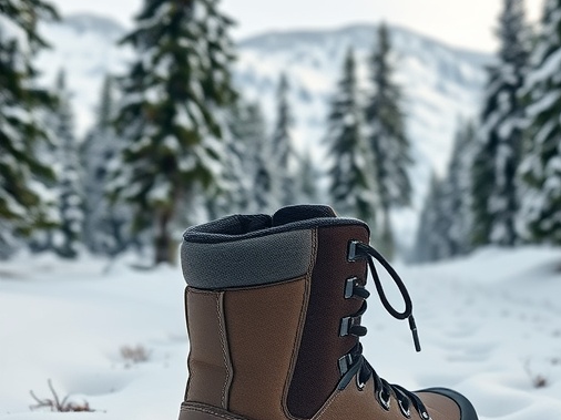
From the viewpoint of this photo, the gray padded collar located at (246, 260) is 58.2 centimetres away.
